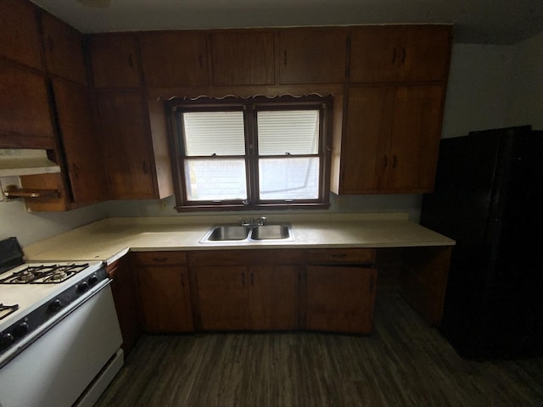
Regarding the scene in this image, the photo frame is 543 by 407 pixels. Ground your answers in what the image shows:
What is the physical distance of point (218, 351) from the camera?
185 cm

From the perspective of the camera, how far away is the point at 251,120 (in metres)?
2.19

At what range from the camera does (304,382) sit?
1.58 meters

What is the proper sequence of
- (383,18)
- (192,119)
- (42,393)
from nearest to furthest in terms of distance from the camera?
(42,393) < (383,18) < (192,119)

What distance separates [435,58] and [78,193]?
3.00 metres

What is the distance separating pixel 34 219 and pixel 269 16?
2307 millimetres

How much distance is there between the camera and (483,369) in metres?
1.64

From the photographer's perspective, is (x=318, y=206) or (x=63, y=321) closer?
(x=63, y=321)

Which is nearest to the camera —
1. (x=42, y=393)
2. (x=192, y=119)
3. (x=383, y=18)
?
(x=42, y=393)

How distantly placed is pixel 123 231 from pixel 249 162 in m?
1.41

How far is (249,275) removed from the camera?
1.87 metres

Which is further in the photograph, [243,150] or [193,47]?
[243,150]

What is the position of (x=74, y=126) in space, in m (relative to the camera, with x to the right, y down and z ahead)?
(-1.48, -0.58, 1.68)

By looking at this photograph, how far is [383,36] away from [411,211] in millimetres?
1626

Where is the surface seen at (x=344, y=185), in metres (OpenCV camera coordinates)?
(0.66, -0.16, 2.02)

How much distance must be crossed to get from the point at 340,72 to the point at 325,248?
1418 millimetres

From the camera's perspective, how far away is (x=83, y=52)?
1.77m

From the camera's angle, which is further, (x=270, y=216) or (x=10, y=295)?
(x=270, y=216)

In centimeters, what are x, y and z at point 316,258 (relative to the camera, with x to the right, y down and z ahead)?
(37, 45, 183)

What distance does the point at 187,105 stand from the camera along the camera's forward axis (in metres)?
2.16

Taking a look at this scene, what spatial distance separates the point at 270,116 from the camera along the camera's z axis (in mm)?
2209

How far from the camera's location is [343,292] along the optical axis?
1842mm

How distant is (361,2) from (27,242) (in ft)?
9.47
